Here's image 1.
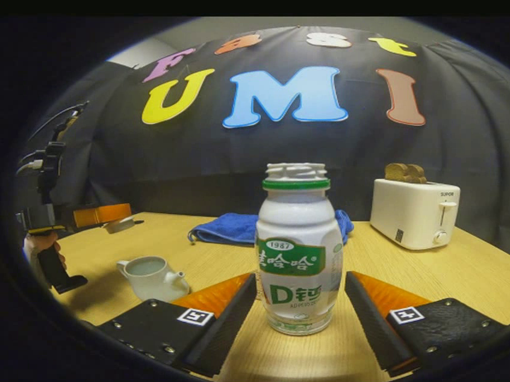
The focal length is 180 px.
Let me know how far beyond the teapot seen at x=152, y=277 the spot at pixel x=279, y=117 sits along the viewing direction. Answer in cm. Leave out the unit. 32.6
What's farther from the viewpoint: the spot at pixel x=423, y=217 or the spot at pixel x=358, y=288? spot at pixel x=423, y=217
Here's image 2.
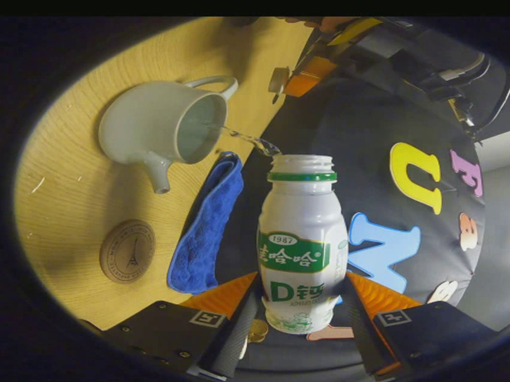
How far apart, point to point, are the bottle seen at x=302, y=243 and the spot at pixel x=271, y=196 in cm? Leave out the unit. 3.6
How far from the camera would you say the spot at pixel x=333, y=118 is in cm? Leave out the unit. 53.6
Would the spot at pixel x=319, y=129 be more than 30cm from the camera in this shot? yes
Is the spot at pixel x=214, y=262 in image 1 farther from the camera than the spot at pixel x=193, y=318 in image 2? yes
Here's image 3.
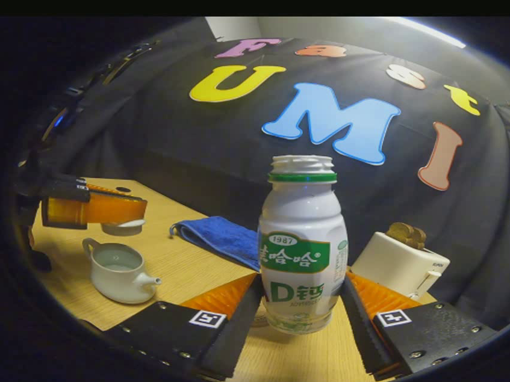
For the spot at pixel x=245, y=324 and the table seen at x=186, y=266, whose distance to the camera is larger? table seen at x=186, y=266
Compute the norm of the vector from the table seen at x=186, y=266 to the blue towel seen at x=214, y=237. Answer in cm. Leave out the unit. 10.8
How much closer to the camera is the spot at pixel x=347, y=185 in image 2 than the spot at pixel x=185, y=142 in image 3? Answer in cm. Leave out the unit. 12.4
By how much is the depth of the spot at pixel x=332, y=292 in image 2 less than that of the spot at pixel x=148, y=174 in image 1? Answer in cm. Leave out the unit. 56.8
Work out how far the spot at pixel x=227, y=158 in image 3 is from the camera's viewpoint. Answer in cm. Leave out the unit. 55.4
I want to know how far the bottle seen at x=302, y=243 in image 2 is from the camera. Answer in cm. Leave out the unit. 10.1
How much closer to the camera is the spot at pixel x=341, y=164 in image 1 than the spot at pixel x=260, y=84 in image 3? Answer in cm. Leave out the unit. 6.9
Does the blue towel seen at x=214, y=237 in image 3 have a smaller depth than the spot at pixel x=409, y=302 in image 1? no
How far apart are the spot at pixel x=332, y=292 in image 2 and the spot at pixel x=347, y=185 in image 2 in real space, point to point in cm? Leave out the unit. 47.1
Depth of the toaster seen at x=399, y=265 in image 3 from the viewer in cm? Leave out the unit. 23.5
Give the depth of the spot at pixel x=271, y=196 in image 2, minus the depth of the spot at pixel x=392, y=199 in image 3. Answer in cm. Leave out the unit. -29.6
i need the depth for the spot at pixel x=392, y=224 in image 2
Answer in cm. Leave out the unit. 46.1
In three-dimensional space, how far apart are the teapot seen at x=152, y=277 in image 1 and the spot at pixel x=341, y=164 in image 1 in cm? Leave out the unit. 49.6
